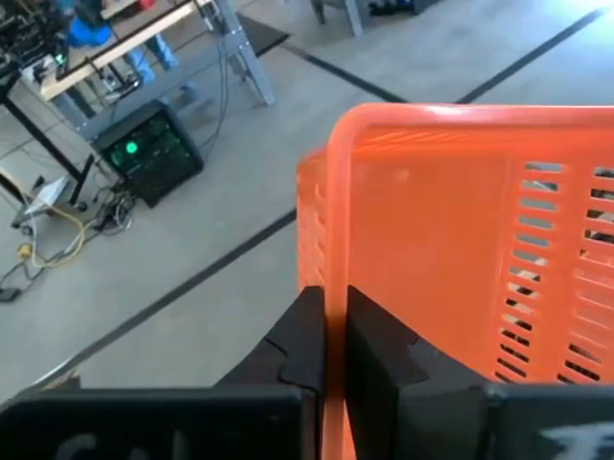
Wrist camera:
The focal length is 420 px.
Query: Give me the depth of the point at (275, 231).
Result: Looks like 211.2 cm.
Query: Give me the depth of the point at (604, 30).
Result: Looks like 232.0 cm.
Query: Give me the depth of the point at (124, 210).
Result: Looks like 277.8 cm.
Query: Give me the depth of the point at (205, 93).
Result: Looks like 320.1 cm.
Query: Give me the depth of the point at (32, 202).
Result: Looks like 307.5 cm.
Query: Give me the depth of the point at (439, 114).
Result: Looks like 8.6 cm.
